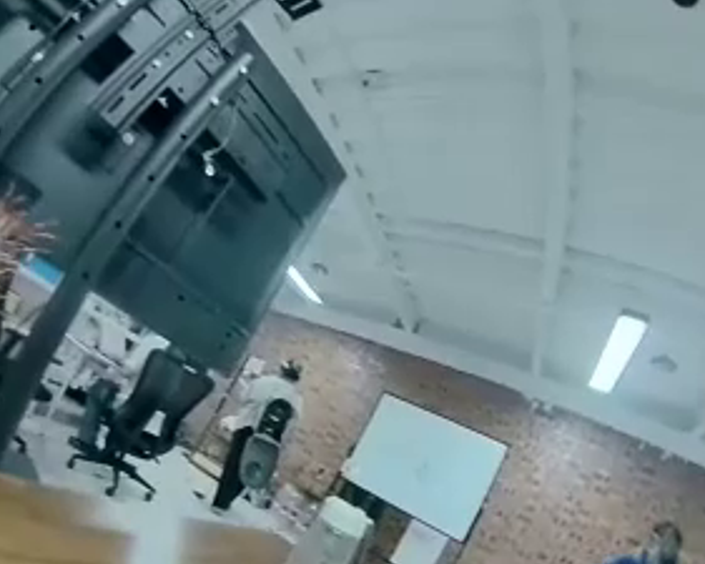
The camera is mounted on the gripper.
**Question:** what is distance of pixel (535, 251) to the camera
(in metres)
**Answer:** around 2.653 m

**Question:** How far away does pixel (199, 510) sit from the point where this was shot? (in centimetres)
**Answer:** around 237.4 cm

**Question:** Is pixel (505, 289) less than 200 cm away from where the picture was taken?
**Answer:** no

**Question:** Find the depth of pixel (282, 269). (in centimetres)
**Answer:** around 97.8 cm

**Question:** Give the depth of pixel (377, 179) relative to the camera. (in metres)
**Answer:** around 2.942 m

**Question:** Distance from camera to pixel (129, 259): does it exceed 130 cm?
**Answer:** no

